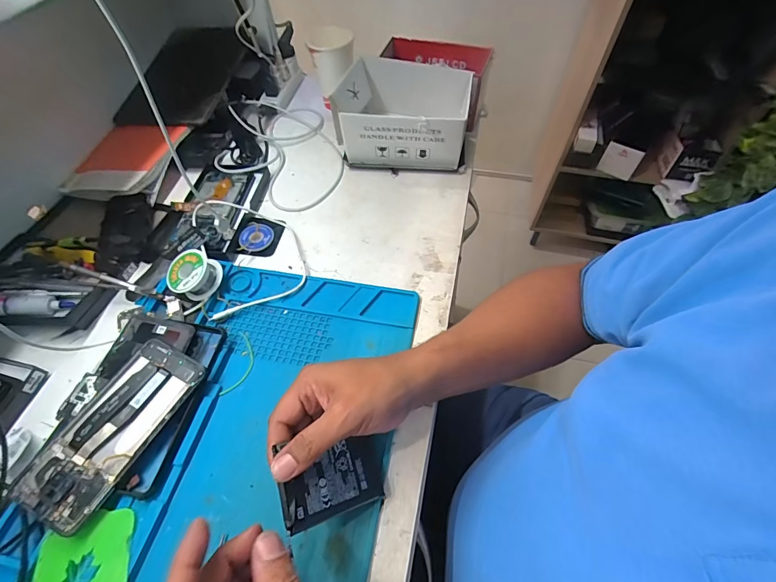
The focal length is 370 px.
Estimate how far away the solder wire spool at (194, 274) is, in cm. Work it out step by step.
Edge pixels: (166, 275), (223, 274)
True size across the line of sight ≈ 6.8 cm
Size in the image = √((223 - 166)² + (275 - 274)²) = 57 px
Distance = focal length × true size / size in the image = 370 × 6.8 / 57 = 44.1 cm
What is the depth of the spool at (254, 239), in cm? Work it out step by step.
Edge pixels: (238, 237), (274, 237)
True size across the line of sight ≈ 4.9 cm
Size in the image = 274 - 238 = 36 px
Distance = focal length × true size / size in the image = 370 × 4.9 / 36 = 50.4 cm
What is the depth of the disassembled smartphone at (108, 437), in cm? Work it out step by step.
Edge pixels: (176, 349), (37, 518)
True size across the line of sight ≈ 20.4 cm
Size in the image = √((176 - 37)² + (518 - 349)²) = 219 px
Distance = focal length × true size / size in the image = 370 × 20.4 / 219 = 34.5 cm
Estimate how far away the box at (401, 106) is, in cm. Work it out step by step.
Edge pixels: (331, 110), (469, 110)
True size across the line of sight ≈ 21.0 cm
Size in the image = 469 - 331 = 138 px
Distance = focal length × true size / size in the image = 370 × 21.0 / 138 = 56.3 cm
